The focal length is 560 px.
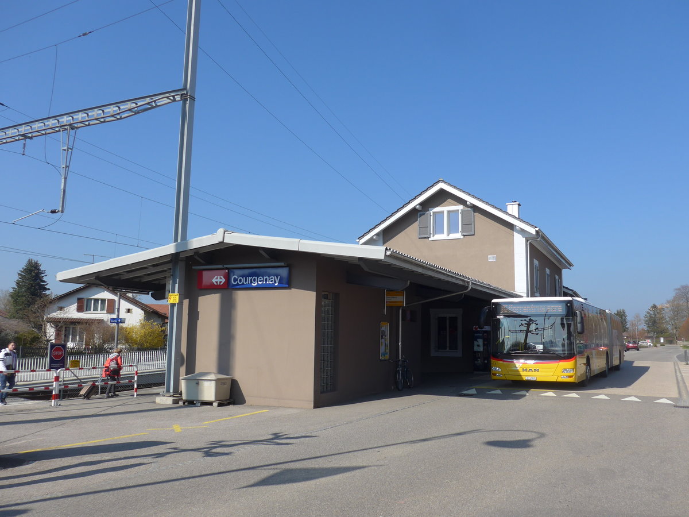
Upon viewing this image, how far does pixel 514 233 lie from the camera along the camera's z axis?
25.5 m

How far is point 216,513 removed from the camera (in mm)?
5191

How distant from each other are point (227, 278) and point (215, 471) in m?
7.51

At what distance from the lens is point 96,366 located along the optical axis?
2447 centimetres

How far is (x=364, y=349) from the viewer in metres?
15.1

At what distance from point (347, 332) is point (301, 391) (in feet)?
7.23

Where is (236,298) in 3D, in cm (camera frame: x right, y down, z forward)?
(-266, 99, 1388)

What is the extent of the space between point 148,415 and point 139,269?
15.2 ft

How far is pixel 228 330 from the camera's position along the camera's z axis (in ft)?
45.5

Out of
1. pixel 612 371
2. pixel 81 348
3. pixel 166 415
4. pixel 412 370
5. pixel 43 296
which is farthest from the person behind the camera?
pixel 43 296

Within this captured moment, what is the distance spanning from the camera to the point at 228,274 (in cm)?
1397

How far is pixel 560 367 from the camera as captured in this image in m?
16.0

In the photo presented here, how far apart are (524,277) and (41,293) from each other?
5922 cm

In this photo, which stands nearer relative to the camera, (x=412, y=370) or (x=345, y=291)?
(x=345, y=291)

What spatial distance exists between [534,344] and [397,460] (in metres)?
10.5

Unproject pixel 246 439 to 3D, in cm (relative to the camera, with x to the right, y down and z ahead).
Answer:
(-157, 289, 900)

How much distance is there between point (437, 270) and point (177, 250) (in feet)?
20.9

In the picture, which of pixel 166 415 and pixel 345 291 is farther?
pixel 345 291

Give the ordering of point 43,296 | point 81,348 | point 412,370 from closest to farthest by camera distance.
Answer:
1. point 412,370
2. point 81,348
3. point 43,296

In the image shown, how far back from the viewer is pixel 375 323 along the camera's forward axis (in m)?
15.9

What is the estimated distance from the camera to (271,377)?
13156mm

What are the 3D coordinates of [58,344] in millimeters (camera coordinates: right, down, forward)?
(-8132, 2444, 15984)

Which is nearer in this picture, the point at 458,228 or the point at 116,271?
the point at 116,271
